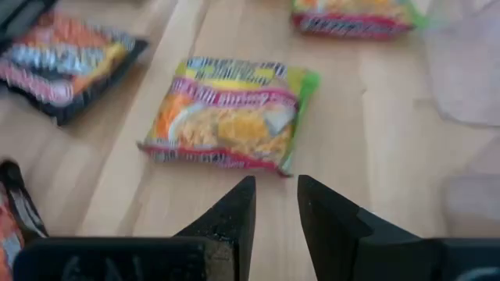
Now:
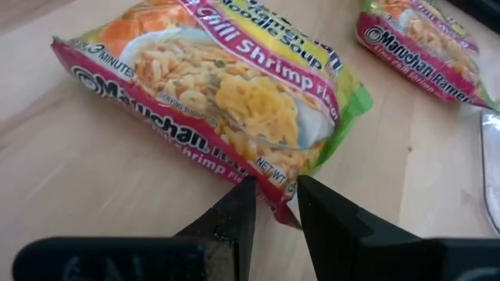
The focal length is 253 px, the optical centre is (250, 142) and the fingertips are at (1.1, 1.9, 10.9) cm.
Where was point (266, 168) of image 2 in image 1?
[259, 154]
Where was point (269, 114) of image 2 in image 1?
[249, 128]
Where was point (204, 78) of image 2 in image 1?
[210, 127]
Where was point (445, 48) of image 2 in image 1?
[361, 3]
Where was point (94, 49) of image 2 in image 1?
[156, 140]
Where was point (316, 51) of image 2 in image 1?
[264, 72]
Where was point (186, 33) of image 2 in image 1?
[191, 108]
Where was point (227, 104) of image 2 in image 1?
[227, 134]
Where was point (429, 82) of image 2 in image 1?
[363, 32]
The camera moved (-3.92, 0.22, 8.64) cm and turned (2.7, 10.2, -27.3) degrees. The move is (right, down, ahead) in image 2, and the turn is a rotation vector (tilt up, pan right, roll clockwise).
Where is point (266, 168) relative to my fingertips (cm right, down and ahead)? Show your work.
Same point in image 1: (259, 154)
Lens distortion: small
Corrected for the turn = (259, 154) rotated by (-2.7, -10.2, 27.3) degrees = (206, 158)
Disparity in x = 206 - 266 = -60 px
Pixels from centre = 206 - 250 = -44 px
Depth = (focal length * move right - pixels from centre * move ahead) / disparity = (253 * (-3.92) - (-44) * 8.64) / (-60) = (-991.76 - (-380.16)) / (-60) = -611.6 / (-60) = 10.2 cm
Right of the camera = (x - centre x) * depth / focal length = (266 - 250) * 10.2 / 253 = 0.6 cm
Down from the camera = (y - centre y) * depth / focal length = (168 - 142) * 10.2 / 253 = 1.0 cm
From the fingertips = (right, down, depth) - fingertips = (0.6, 1.0, 10.2) - (1.1, 1.9, 10.9) = (-0.5, -0.9, -0.7) cm
Is that point where the fingertips would close? maybe
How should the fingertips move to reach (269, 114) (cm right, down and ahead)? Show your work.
Same point in image 1: (249, 128)
Lens distortion: small
Corrected for the turn = (249, 128) rotated by (-2.7, -10.2, 27.3) degrees = (209, 130)
Disparity in x = 209 - 269 = -60 px
Pixels from centre = 209 - 250 = -41 px
Depth = (focal length * move right - pixels from centre * move ahead) / disparity = (253 * (-3.92) - (-41) * 8.64) / (-60) = (-991.76 - (-354.24)) / (-60) = -637.52 / (-60) = 10.6 cm
Right of the camera = (x - centre x) * depth / focal length = (269 - 250) * 10.6 / 253 = 0.8 cm
Down from the camera = (y - centre y) * depth / focal length = (114 - 142) * 10.6 / 253 = -1.2 cm
From the fingertips = (right, down, depth) - fingertips = (0.8, -1.2, 10.6) - (1.1, 1.9, 10.9) = (-0.3, -3.1, -0.3) cm
Is that point where the fingertips would close? no
